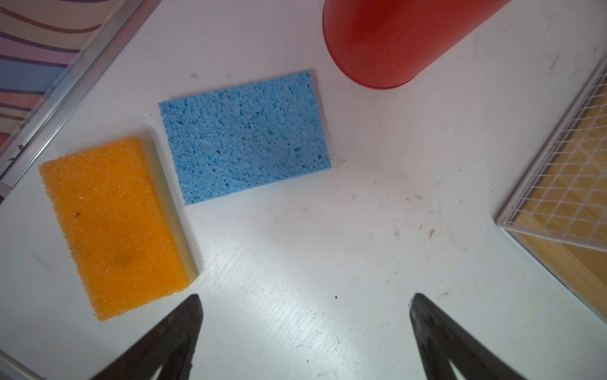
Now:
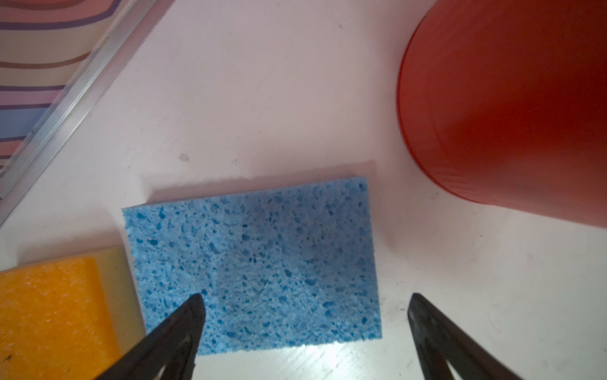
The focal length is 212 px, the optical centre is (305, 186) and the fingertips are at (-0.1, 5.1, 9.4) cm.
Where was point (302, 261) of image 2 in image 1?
[278, 124]
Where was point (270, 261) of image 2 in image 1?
[259, 126]
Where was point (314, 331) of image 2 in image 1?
[291, 167]
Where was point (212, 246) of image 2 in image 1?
[220, 120]
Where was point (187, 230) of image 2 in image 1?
[203, 112]
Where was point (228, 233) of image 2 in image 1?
[230, 111]
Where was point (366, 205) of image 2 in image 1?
[312, 86]
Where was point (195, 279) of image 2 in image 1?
[211, 144]
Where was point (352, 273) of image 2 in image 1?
[309, 128]
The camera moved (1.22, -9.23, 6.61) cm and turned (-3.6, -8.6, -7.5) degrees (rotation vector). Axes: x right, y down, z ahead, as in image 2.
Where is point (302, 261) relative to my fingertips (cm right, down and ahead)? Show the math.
Same point in image 1: (278, 124)
Lens distortion: small
Corrected for the turn = (278, 124) rotated by (3.6, 8.6, 7.5) degrees = (319, 109)
Shift in y = 109 - 261 = -152 px
Pixels from centre = 109 - 186 = -77 px
Depth = (focal length · move down - pixels from centre · move ahead) / shift = (212 · (-9.23) - (-77) · 6.61) / (-152) = (-1956.76 - (-508.97)) / (-152) = -1447.79 / (-152) = 9.5 cm
Right of the camera ≈ -0.1 cm
Down from the camera ≈ 3.1 cm
From the fingertips = (right, down, depth) - fingertips = (-0.1, 3.1, 9.5) - (-0.1, 5.1, 9.4) = (0.0, -2.0, 0.1) cm
Between the fingers? maybe
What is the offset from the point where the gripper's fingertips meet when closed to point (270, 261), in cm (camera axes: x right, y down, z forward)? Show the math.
Same point in image 1: (259, 126)
Lens distortion: small
Corrected for the turn = (259, 126) rotated by (3.6, 8.6, 7.5) degrees = (300, 109)
Shift in y = 109 - 261 = -152 px
Pixels from centre = 109 - 186 = -77 px
Depth = (focal length · move down - pixels from centre · move ahead) / shift = (212 · (-9.23) - (-77) · 6.61) / (-152) = (-1956.76 - (-508.97)) / (-152) = -1447.79 / (-152) = 9.5 cm
Right of the camera ≈ -1.6 cm
Down from the camera ≈ 3.1 cm
From the fingertips = (right, down, depth) - fingertips = (-1.6, 3.1, 9.5) - (-0.1, 5.1, 9.4) = (-1.5, -2.0, 0.1) cm
Between the fingers? maybe
